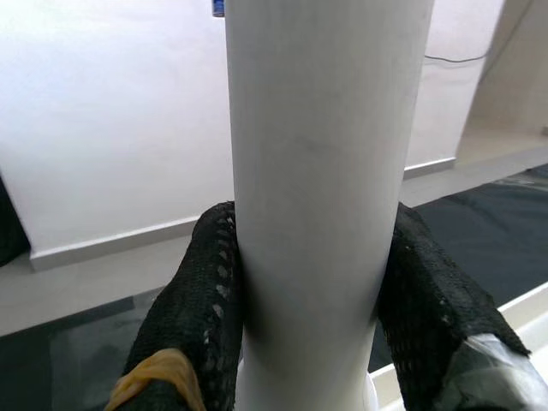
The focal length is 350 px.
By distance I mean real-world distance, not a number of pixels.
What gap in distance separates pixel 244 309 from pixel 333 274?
0.080 ft

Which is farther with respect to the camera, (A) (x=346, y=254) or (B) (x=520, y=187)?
(B) (x=520, y=187)

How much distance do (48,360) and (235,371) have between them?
184 millimetres

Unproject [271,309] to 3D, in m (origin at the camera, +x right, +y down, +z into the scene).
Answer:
(0.000, 0.022, 0.073)

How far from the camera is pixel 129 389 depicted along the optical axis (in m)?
0.05

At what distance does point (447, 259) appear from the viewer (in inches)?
2.64

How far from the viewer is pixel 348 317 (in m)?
0.07

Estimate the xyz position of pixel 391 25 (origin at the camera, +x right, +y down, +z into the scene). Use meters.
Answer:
(0.018, -0.027, 0.052)

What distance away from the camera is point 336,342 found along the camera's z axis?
0.248ft

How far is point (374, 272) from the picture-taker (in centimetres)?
7.1

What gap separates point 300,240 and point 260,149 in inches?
0.70

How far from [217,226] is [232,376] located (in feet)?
0.10

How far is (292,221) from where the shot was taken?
0.204 ft

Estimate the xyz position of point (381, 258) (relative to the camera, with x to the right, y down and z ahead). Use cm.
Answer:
(2.2, 1.1, 7.1)

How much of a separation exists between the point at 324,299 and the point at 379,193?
24 mm

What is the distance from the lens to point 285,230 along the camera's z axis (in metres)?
0.06

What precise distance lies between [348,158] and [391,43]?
0.02 meters

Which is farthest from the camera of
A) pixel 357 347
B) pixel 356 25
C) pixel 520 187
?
pixel 520 187

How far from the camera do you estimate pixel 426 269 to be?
0.07 meters

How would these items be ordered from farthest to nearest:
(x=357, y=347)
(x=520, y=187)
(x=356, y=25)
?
(x=520, y=187), (x=357, y=347), (x=356, y=25)

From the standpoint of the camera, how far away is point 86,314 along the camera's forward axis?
0.749 ft

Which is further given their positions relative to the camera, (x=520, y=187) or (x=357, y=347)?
(x=520, y=187)
